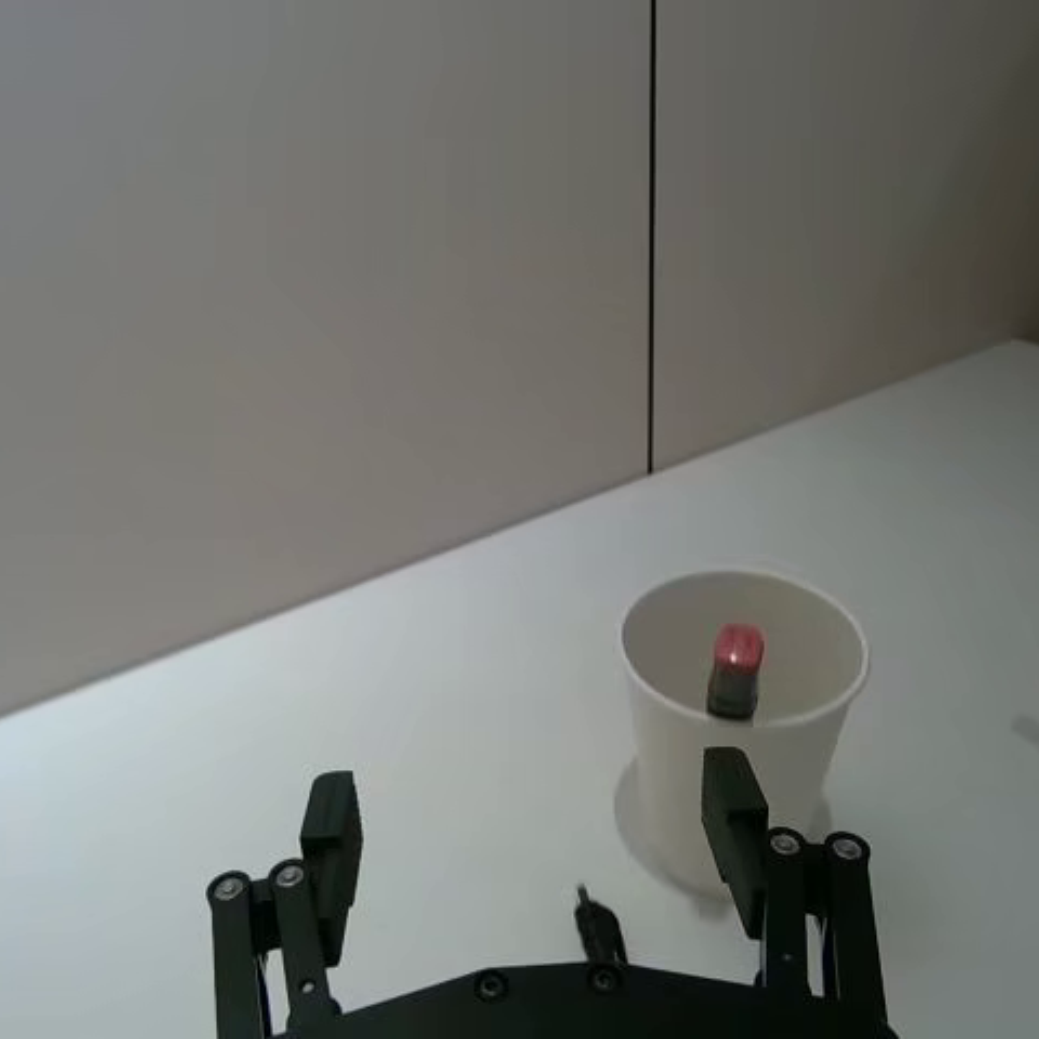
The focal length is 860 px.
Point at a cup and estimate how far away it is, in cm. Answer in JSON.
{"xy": [817, 643], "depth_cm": 31.8}
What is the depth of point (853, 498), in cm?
59.1
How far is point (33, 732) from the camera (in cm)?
44.9
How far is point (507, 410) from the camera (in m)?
0.549
